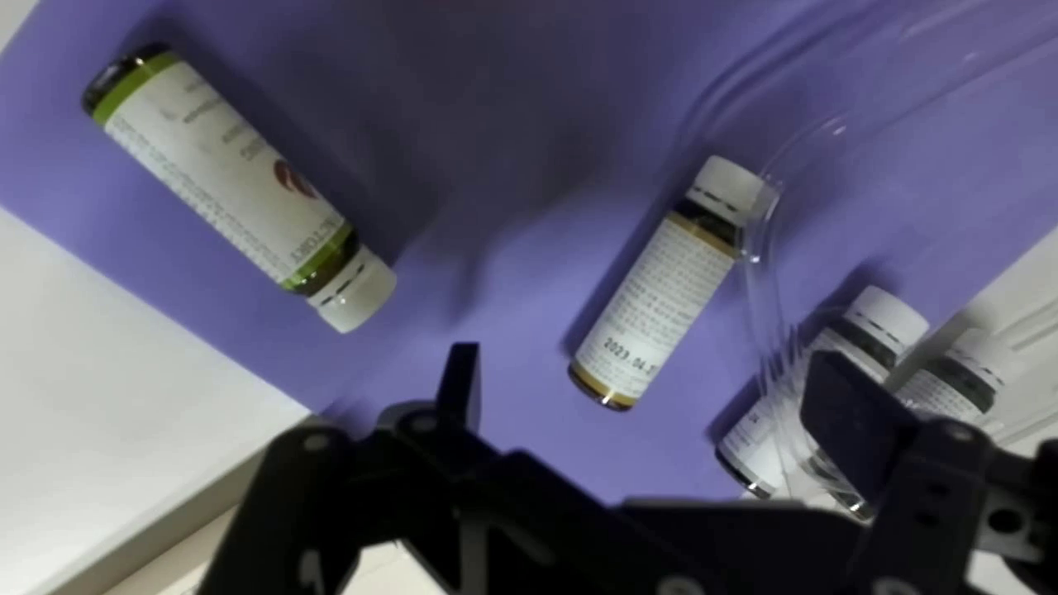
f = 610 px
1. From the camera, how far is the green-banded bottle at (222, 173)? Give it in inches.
5.5 in
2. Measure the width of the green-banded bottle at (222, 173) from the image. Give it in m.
0.024 m
